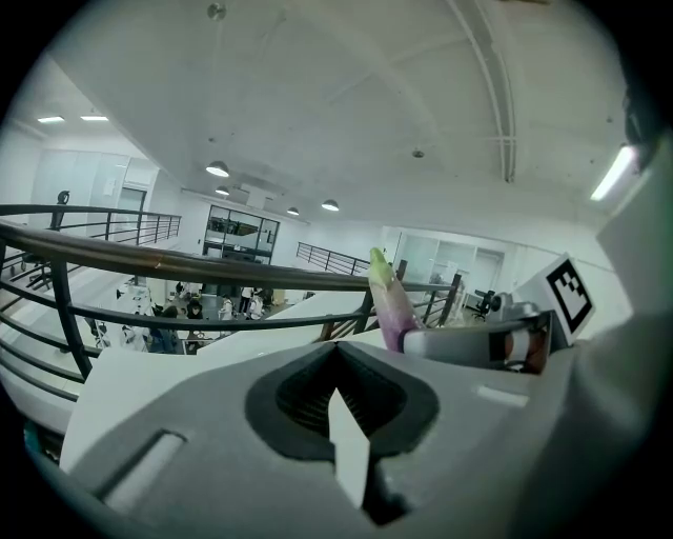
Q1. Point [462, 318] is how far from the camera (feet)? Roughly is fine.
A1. Approx. 15 ft

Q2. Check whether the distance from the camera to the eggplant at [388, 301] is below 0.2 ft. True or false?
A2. False

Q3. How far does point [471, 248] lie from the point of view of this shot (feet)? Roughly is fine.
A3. Approx. 14 ft

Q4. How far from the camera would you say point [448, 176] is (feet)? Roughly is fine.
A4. Approx. 11 ft

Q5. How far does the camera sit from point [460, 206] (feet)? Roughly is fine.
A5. Approx. 11 ft

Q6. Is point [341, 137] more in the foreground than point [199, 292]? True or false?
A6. True

